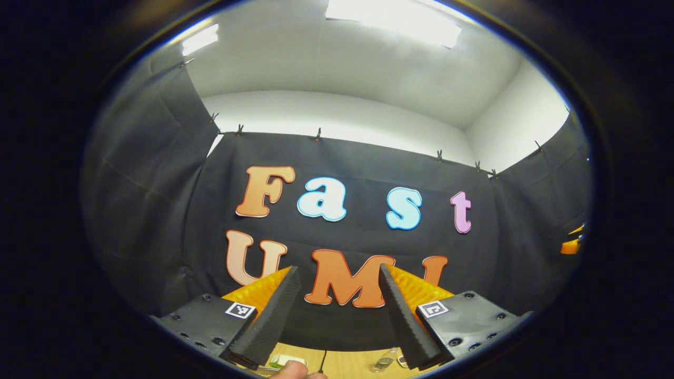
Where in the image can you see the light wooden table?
(347,363)

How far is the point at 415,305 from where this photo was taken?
0.068 m

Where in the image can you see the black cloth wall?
(158, 210)

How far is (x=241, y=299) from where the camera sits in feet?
0.234
